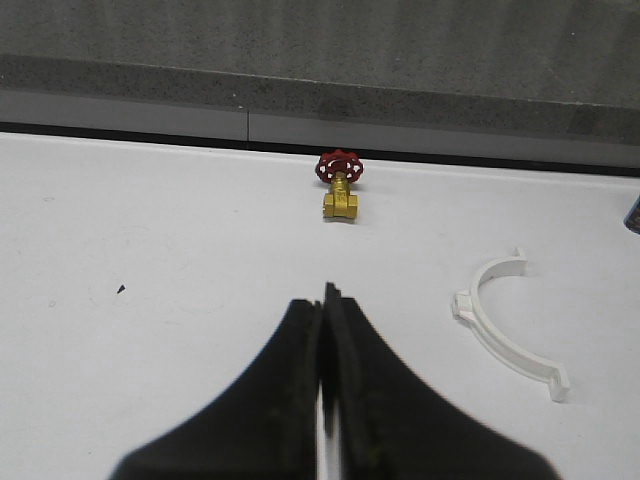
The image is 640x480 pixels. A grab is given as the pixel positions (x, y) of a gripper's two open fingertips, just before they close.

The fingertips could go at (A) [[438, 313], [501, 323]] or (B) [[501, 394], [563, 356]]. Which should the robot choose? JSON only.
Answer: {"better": "A", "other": "off_balance"}

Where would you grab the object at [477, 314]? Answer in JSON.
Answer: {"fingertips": [[440, 304], [489, 310]]}

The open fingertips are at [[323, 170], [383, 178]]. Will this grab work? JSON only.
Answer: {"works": false, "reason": "finger_hits_object"}

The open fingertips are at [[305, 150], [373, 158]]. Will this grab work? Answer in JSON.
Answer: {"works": false, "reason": "misses"}

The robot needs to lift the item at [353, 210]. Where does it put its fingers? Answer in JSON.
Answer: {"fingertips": [[315, 185], [365, 192]]}

